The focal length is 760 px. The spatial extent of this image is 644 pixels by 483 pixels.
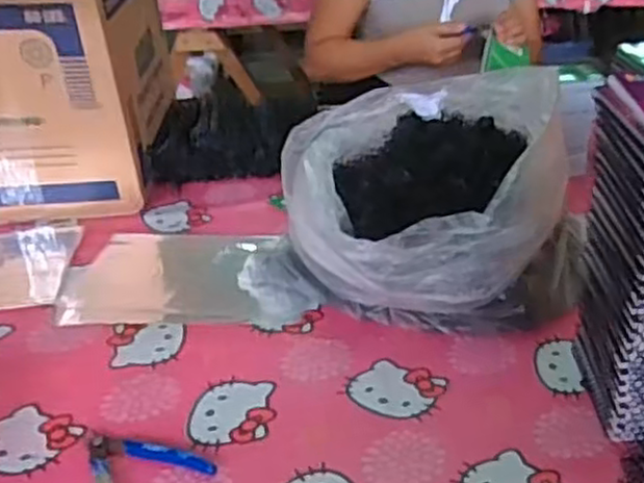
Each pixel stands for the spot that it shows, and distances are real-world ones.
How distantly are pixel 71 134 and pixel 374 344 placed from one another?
1.591 ft

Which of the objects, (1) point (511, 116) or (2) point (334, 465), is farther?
(1) point (511, 116)

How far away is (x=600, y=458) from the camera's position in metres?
0.594

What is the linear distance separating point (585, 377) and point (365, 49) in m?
0.883

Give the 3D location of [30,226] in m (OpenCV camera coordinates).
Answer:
(-0.359, -0.019, 1.057)

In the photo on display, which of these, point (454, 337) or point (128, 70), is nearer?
point (454, 337)

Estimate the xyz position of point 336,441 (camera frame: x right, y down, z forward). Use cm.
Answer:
(1.5, 17.2, 66.1)

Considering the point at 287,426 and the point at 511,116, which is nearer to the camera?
the point at 287,426

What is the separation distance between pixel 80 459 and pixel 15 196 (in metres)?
0.478

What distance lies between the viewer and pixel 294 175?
2.843 feet

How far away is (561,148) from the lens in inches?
30.65

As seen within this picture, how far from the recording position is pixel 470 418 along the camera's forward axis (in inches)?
25.99

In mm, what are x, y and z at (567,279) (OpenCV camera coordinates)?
(274, 42, 810)

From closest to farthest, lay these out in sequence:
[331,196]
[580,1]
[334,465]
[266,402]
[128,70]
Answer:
1. [334,465]
2. [266,402]
3. [331,196]
4. [128,70]
5. [580,1]

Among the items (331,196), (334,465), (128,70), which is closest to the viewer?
(334,465)

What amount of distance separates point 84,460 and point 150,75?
0.626 meters

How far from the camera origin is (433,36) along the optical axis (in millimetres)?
1288

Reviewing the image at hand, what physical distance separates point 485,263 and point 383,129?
0.282 metres

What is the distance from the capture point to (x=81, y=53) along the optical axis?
952mm

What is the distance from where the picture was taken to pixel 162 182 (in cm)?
112.6

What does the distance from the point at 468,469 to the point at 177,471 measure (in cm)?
23.8

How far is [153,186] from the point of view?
1120 mm

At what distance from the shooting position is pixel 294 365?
75.4 cm
